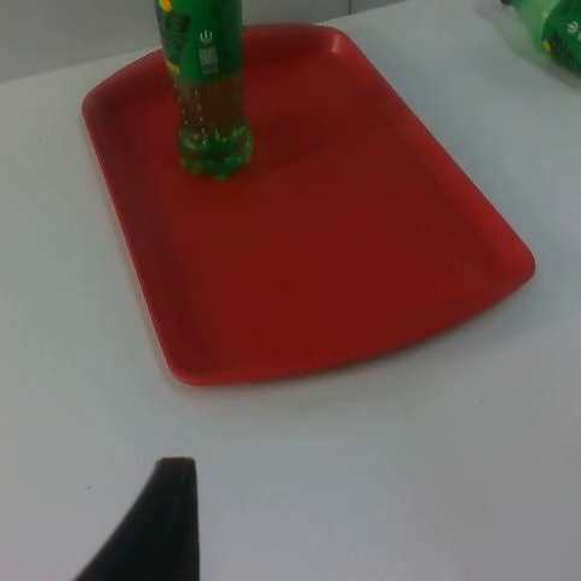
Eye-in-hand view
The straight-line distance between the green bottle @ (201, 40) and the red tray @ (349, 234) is seventeen centimetres.
